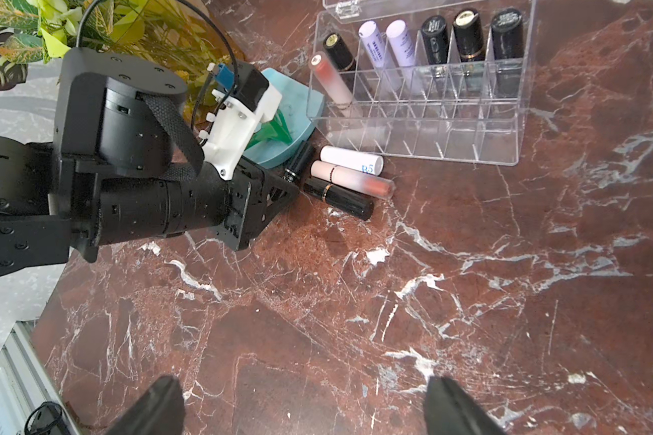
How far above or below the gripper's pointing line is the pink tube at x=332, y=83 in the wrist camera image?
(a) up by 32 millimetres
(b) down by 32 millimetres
(a)
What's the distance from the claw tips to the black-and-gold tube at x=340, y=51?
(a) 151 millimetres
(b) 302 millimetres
(b)
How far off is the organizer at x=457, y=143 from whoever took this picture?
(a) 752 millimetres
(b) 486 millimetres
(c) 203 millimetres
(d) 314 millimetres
(d)
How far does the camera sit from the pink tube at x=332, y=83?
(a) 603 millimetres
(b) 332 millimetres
(b)
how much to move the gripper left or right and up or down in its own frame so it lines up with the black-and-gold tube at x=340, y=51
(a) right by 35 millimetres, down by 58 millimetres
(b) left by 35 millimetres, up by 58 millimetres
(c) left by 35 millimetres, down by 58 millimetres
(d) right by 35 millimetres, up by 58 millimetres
(d)
